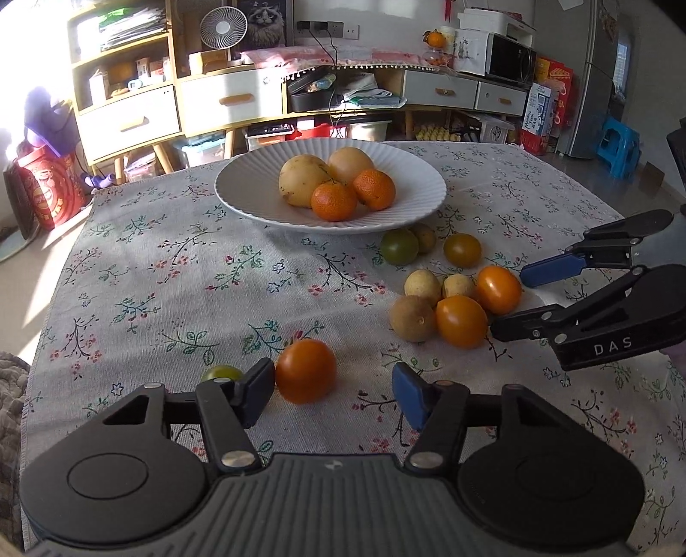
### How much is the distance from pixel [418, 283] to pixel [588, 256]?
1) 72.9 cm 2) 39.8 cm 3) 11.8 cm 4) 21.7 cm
3)

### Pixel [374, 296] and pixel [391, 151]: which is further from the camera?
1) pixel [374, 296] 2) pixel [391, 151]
2)

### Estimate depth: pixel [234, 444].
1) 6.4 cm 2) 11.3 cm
1)

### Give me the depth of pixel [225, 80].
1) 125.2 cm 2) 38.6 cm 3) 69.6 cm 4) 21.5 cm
3)

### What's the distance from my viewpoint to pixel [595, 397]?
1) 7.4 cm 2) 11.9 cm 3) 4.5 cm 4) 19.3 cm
2)

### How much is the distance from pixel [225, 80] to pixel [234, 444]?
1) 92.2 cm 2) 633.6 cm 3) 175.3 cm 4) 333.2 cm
1)

